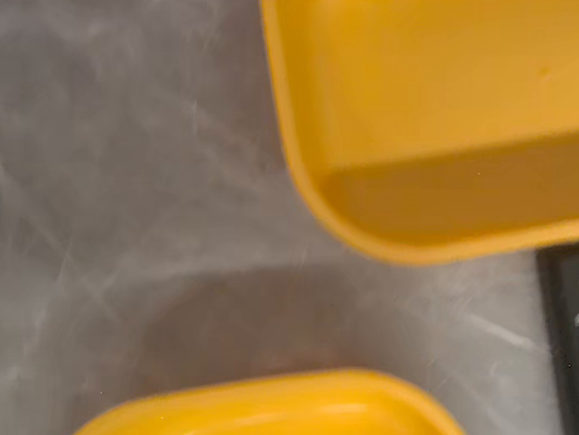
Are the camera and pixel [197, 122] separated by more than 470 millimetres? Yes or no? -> no
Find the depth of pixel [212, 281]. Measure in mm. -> The depth is 274 millimetres.
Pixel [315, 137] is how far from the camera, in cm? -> 26.8 centimetres, roughly.
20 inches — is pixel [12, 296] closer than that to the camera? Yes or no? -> yes
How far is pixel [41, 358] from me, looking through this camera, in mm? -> Estimated at 282 millimetres.
